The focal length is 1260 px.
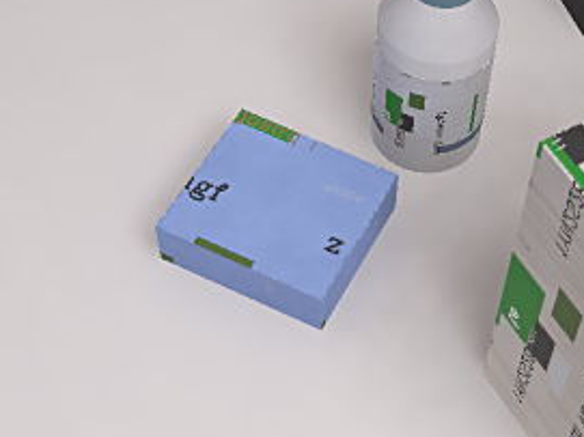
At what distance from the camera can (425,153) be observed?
581 millimetres

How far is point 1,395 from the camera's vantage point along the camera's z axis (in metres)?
0.53

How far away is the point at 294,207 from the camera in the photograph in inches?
21.68

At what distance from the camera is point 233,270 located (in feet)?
1.78
